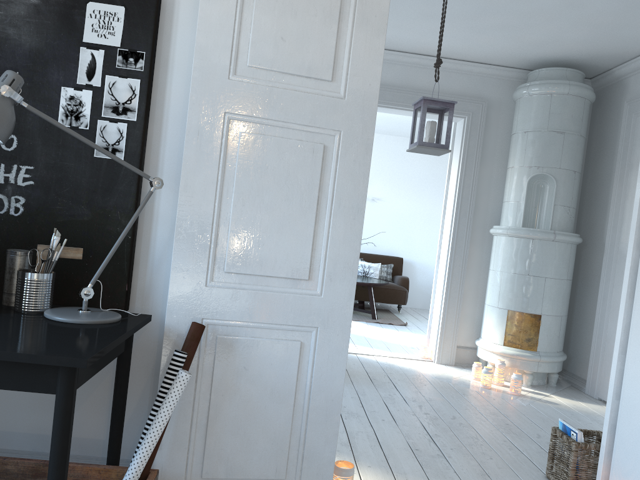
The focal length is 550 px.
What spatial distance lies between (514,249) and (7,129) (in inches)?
162

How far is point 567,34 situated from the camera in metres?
4.19

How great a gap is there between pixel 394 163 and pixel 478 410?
5.87m

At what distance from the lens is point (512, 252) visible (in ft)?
15.6

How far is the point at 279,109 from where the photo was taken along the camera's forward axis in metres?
1.95

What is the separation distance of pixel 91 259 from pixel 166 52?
0.80 meters

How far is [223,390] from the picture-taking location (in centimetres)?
196

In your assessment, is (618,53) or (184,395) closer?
(184,395)

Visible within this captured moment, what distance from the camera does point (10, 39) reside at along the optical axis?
76.5 inches

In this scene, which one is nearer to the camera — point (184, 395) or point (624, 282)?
point (184, 395)

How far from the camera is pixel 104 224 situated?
199 cm

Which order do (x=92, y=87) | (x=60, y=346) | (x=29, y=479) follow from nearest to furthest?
(x=60, y=346)
(x=29, y=479)
(x=92, y=87)

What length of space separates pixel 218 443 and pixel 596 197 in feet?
14.3

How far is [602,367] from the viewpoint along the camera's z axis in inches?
180

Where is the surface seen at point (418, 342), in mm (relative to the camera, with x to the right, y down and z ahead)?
(1108, 1035, 6236)

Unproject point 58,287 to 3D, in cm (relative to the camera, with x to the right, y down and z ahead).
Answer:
(-94, 13, 199)

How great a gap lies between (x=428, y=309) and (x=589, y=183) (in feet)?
14.8

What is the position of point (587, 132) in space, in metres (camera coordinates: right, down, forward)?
(2.55, -1.12, 5.28)

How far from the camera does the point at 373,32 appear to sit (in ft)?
6.57

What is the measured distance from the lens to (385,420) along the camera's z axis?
343 cm

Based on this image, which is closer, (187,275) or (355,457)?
(187,275)

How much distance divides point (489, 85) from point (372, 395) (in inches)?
123

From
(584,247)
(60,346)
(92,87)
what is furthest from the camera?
(584,247)
